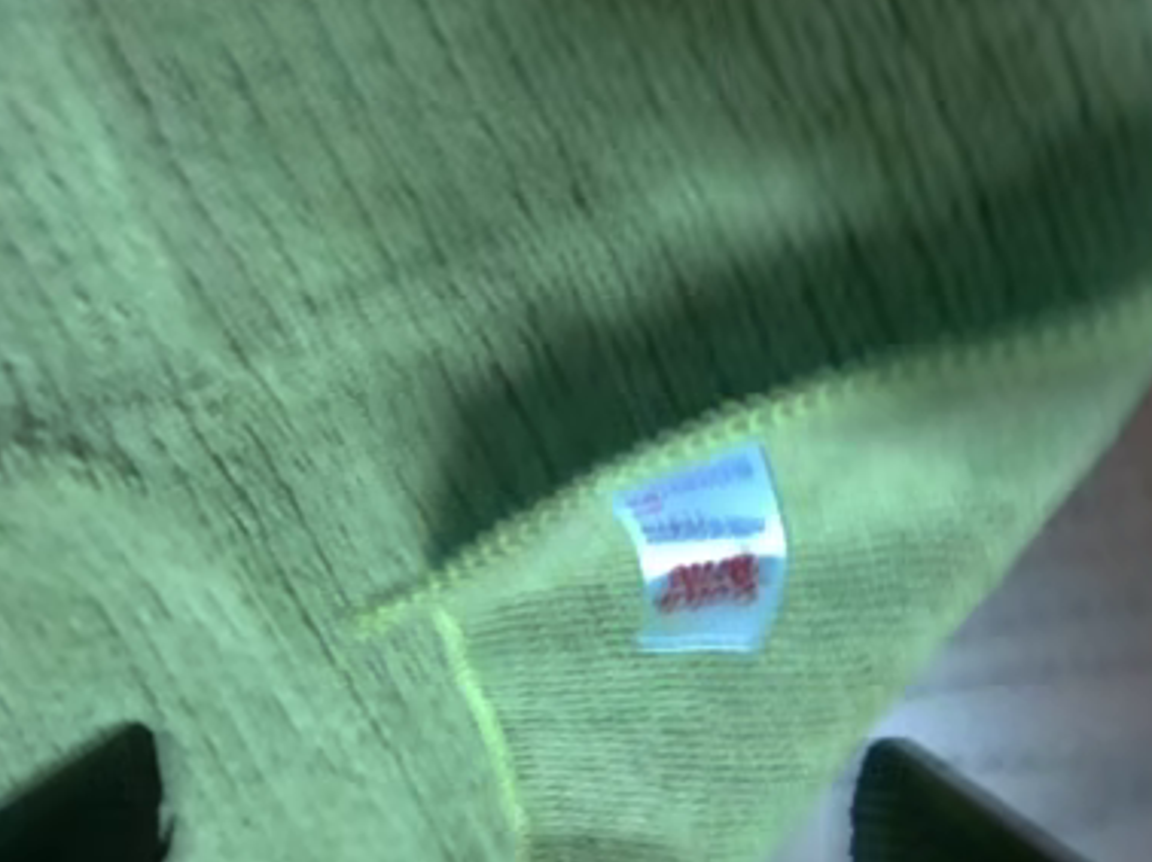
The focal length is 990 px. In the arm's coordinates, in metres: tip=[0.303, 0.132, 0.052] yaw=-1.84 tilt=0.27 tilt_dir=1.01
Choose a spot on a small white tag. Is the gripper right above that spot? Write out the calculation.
Small white tag: pixel (702, 516)
Spot straight below the gripper: (612, 544)
Error right in the image ≈ 0.013 m
Error up in the image ≈ 0.007 m
Image right, in the arm's axes = (cos(yaw), sin(yaw)) = (cos(-1.84), sin(-1.84)) = (-0.266, -0.964)
Image up, in the arm's axes = (-sin(yaw), cos(yaw)) = (0.964, -0.266)
Move = error right * image right + error up * image up = 0.013 * (-0.266, -0.964) + 0.007 * (0.964, -0.266) = (0.003, -0.014) m
New position = tip + move = (0.303, 0.132) + (0.003, -0.014) = (0.306, 0.118) m
Length of the move = sqrt(0.003^2 + (-0.014)^2) = 0.014 m
Lined up (within 0.02 m)? 0.014 < 0.02, so yes
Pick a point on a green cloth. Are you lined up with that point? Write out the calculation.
Green cloth: pixel (166, 257)
Spot straight below the gripper: (612, 544)
Error right in the image ≈ -0.071 m
Error up in the image ≈ 0.040 m
Image right, in the arm's axes = (cos(yaw), sin(yaw)) = (cos(-1.84), sin(-1.84)) = (-0.266, -0.964)
Image up, in the arm's axes = (-sin(yaw), cos(yaw)) = (0.964, -0.266)
Move = error right * image right + error up * image up = -0.071 * (-0.266, -0.964) + 0.040 * (0.964, -0.266) = (0.057, 0.058) m
New position = tip + move = (0.303, 0.132) + (0.057, 0.058) = (0.360, 0.190) m
Length of the move = sqrt(0.057^2 + 0.058^2) = 0.081 m
Lined up (within 0.02 m)? 0.081 >= 0.02, so no
